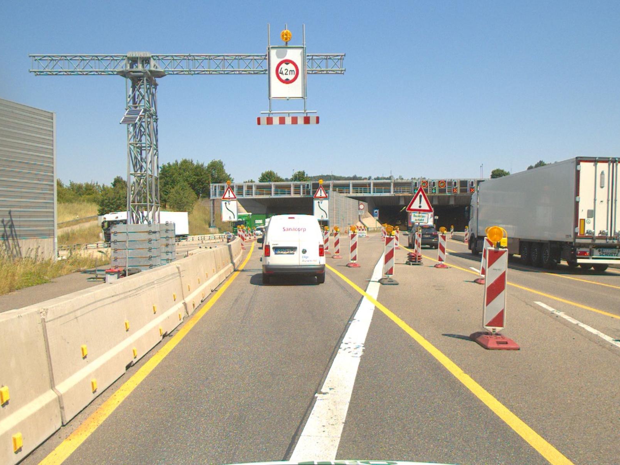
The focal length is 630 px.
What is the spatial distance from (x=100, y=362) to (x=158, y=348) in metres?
2.20

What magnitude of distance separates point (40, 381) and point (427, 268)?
1997 cm

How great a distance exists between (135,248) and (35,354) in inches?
558

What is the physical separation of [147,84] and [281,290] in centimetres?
905

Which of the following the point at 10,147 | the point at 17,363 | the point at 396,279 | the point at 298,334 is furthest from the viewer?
the point at 10,147

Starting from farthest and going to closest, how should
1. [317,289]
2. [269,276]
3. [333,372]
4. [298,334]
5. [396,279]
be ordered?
[396,279] → [269,276] → [317,289] → [298,334] → [333,372]

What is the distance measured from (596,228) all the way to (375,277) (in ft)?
27.8

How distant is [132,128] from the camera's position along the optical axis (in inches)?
782

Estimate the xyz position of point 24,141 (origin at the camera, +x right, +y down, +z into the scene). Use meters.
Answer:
(-10.36, -3.16, 22.82)

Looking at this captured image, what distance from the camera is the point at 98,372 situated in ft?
18.9

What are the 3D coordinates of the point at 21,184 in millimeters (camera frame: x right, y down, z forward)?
(-10373, -1645, 22555)

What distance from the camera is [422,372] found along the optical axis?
21.8ft

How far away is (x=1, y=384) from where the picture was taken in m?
4.06

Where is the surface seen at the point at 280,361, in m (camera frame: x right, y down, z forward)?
(-0.34, 1.42, 7.26)

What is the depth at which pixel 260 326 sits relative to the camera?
9961 mm

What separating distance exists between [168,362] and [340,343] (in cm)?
241

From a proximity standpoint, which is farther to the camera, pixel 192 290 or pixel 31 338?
pixel 192 290

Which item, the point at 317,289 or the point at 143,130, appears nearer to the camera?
the point at 317,289

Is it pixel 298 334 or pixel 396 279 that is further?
pixel 396 279

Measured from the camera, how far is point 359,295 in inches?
553

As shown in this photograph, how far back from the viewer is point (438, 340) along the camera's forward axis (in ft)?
28.1

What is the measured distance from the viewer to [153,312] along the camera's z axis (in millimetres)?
8440

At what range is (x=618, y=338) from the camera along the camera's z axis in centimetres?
895
